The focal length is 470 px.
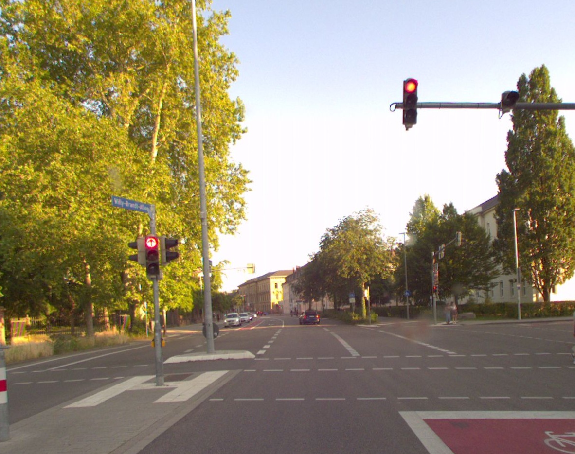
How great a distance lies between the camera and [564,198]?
1658 inches

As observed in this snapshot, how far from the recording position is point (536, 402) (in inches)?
277

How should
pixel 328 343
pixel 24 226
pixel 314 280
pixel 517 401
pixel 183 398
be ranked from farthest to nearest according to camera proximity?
pixel 314 280 > pixel 24 226 > pixel 328 343 > pixel 183 398 > pixel 517 401

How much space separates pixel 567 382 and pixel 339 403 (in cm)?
508

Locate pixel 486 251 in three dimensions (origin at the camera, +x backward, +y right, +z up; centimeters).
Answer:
(-4391, 1870, -227)

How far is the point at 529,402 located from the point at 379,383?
290 centimetres

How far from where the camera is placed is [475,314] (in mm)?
39305

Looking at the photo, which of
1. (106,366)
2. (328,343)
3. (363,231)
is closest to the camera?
(106,366)

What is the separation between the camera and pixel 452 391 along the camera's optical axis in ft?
26.5

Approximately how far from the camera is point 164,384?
982 centimetres

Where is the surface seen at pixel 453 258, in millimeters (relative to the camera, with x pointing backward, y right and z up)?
(-46451, 16479, -3209)

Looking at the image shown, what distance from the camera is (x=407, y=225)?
184ft

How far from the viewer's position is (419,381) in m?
9.23

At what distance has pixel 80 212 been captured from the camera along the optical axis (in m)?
28.0

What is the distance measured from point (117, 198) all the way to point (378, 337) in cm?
1698

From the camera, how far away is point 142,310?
37.6 m

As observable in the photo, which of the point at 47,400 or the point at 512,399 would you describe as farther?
the point at 47,400

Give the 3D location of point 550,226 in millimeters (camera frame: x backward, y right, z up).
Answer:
(-37934, 21303, -26)

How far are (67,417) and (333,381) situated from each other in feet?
16.4

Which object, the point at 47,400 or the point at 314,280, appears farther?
the point at 314,280

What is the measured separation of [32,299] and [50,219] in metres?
33.5

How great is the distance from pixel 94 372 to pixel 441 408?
1092cm

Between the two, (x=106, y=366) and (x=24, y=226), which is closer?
(x=106, y=366)
